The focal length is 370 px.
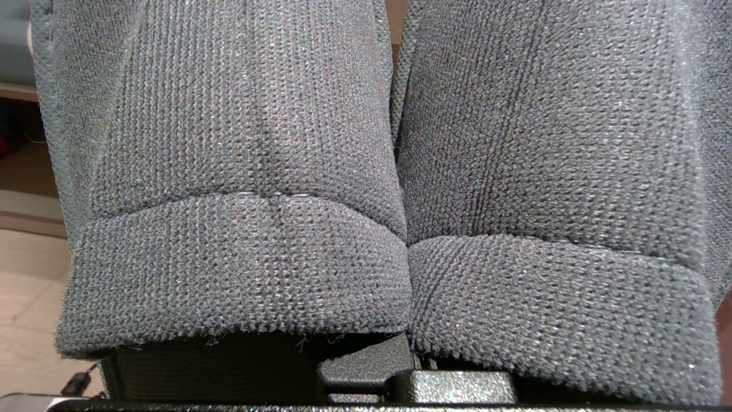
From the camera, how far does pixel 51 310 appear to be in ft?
2.71

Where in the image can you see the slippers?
[366,172]

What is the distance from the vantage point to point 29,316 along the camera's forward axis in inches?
32.00

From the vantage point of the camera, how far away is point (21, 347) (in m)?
0.76
